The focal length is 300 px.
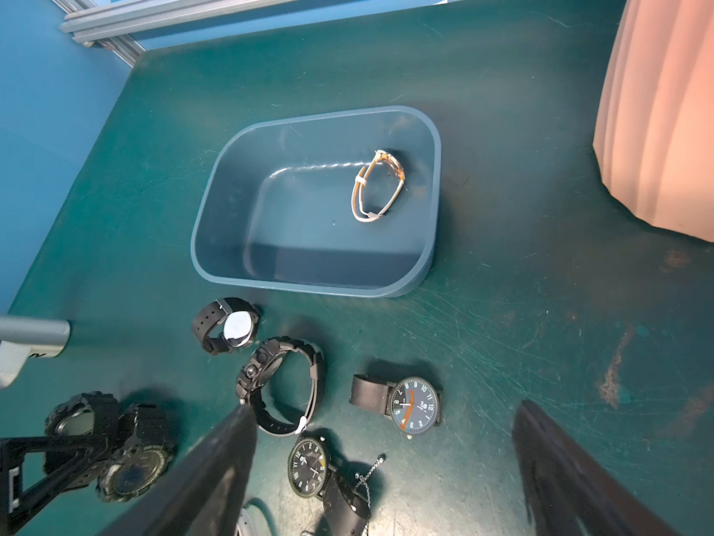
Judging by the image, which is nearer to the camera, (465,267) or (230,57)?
(465,267)

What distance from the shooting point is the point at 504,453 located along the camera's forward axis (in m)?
0.225

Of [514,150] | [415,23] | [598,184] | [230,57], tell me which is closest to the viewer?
[598,184]

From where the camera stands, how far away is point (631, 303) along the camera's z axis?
8.61 inches

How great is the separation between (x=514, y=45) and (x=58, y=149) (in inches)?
28.38

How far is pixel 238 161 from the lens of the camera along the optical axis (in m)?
0.339

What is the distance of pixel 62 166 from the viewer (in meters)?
0.544

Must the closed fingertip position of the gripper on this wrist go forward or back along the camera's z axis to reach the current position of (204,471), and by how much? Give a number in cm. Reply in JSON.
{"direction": "back", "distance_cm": 1.8}

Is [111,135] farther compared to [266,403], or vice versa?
[111,135]

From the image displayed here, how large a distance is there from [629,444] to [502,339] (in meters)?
0.100

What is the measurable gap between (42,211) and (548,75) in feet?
2.513

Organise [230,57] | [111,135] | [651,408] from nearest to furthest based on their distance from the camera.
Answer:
[651,408], [230,57], [111,135]

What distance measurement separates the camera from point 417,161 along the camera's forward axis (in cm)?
29.7

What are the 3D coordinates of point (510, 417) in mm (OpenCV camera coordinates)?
(120, 108, 229)

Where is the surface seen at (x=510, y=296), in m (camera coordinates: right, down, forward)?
(0.133, 0.022, 0.252)

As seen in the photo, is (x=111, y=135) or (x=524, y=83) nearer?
(x=524, y=83)

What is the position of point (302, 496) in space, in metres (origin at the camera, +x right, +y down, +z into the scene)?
(-0.044, 0.175, 0.257)

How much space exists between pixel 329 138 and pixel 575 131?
24.0cm

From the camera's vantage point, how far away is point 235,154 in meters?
0.335

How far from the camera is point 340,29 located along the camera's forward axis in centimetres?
42.7

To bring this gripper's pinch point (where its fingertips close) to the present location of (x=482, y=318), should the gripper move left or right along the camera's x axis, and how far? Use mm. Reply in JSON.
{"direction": "right", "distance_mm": 103}

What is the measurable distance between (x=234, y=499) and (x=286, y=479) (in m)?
0.219

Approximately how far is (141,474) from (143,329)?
0.154m

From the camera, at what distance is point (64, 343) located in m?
0.435

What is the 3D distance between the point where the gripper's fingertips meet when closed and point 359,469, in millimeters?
197

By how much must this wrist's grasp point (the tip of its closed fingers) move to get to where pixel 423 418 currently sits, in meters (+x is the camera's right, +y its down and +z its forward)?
(0.047, 0.064, 0.144)

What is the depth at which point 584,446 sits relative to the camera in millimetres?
208
